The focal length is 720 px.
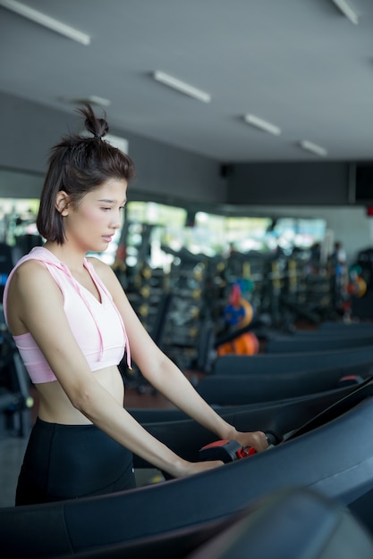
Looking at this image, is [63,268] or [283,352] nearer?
[63,268]

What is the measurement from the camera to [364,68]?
546cm

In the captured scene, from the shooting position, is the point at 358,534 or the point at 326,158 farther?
the point at 326,158

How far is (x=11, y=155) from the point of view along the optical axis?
6.81 meters

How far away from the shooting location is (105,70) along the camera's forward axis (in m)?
5.82

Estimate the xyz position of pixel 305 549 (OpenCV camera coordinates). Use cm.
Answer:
(9, 21, 55)

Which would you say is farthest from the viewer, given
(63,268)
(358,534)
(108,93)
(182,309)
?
(182,309)

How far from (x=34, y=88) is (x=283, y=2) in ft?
10.5

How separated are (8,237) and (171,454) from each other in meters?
5.93

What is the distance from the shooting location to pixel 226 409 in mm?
1990

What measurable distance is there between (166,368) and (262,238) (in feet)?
39.5

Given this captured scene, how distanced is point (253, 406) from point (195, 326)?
5.74 metres

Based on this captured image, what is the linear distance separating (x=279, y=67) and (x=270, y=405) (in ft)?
13.6

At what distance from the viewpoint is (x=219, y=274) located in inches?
344

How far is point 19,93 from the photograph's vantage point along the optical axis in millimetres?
6836

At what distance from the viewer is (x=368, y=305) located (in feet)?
39.0

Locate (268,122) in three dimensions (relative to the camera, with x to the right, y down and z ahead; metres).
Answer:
(0.90, -1.72, 7.89)

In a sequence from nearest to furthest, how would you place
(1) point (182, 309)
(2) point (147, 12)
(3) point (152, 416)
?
(3) point (152, 416)
(2) point (147, 12)
(1) point (182, 309)

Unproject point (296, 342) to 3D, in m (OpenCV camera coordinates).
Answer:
(0.56, 0.32, 3.68)

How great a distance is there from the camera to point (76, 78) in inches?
239

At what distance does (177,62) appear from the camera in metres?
5.47

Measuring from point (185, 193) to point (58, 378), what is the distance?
9090 mm

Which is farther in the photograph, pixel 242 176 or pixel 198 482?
pixel 242 176
